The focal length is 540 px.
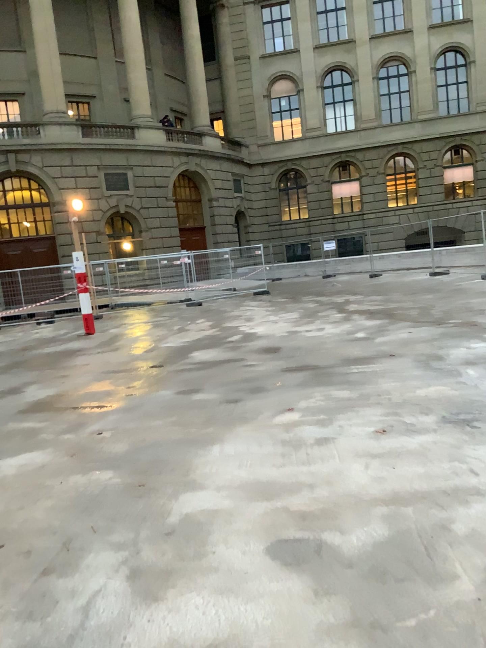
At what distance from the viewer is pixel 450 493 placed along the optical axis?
2.65 meters

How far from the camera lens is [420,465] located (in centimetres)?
302

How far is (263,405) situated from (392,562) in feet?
8.56

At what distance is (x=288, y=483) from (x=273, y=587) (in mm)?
930

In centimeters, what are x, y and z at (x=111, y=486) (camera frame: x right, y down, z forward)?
(-77, 100, 319)

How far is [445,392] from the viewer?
14.7 feet

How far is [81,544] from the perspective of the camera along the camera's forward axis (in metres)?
2.55

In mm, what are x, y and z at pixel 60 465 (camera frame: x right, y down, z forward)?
(-1220, 1003, 3629)

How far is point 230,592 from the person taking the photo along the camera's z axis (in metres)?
2.07

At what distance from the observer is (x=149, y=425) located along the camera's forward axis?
441 cm

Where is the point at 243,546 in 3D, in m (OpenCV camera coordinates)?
(0.01, 1.01, 2.37)

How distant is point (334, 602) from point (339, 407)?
2.51 metres

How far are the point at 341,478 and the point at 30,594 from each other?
1629 millimetres

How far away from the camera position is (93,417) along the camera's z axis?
482cm

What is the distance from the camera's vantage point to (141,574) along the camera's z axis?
225 centimetres

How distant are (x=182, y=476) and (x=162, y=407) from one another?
173 cm

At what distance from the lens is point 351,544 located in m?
2.30
